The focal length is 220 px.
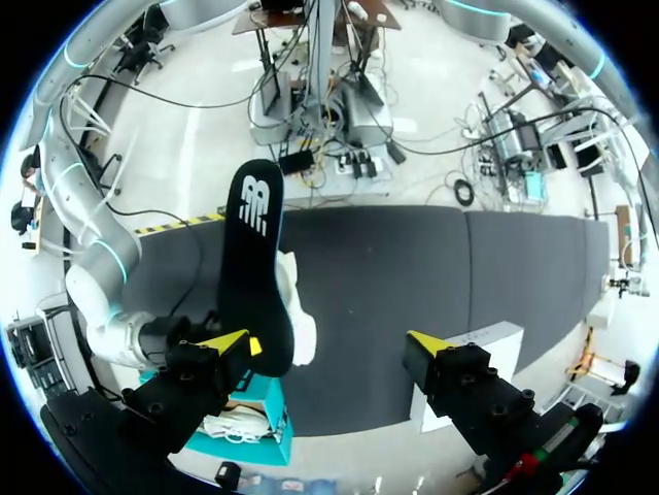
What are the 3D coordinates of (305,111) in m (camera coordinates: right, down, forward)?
(-0.132, -0.757, 0.986)

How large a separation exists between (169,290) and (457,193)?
1.721 metres

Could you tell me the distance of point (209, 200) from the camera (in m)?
1.264

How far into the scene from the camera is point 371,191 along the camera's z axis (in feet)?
3.963

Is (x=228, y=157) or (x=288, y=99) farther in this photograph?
(x=228, y=157)

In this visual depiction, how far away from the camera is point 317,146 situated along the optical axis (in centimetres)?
114.8

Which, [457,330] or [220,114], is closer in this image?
[457,330]

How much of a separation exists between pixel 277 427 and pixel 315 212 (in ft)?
1.795

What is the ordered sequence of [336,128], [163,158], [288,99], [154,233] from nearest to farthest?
[154,233] → [288,99] → [336,128] → [163,158]

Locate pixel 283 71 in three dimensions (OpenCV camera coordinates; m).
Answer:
(-0.280, -1.096, 0.952)

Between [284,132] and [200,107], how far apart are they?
98.5cm

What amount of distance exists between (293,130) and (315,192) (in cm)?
38.2

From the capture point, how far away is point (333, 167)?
3.839 ft

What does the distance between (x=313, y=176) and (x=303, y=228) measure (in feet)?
2.420

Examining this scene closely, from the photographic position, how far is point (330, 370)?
0.532 metres

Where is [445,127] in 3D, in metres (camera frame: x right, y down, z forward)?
(0.918, -1.000, 1.341)

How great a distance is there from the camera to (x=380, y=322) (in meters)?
0.539

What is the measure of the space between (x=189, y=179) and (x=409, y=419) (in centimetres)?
181.3

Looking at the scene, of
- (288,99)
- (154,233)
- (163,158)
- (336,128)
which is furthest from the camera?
(163,158)

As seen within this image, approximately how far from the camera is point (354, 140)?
113.4 centimetres

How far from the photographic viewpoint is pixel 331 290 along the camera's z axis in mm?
531

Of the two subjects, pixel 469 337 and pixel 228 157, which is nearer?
pixel 469 337

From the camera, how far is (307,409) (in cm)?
52.9
